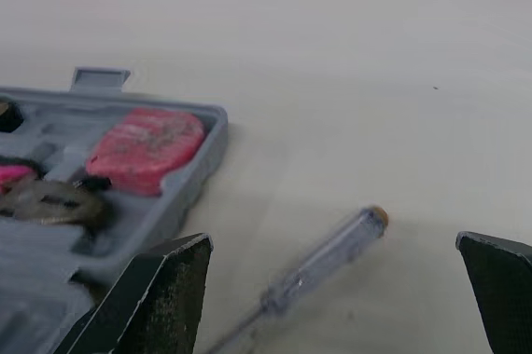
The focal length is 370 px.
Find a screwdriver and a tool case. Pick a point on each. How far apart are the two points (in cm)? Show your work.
Screwdriver: at (364, 228), depth: about 16.4 cm
Tool case: at (59, 269), depth: about 14.6 cm
Gap in the image plane: about 12.6 cm
Depth gap = 16.4 - 14.6 = 1.8 cm
Total distance = sqrt(gap in the image plane^2 + depth gap^2) = sqrt(12.6^2 + 1.8^2) = 12.7 cm
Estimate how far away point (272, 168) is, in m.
0.195
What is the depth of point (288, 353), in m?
0.132
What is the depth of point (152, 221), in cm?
15.8
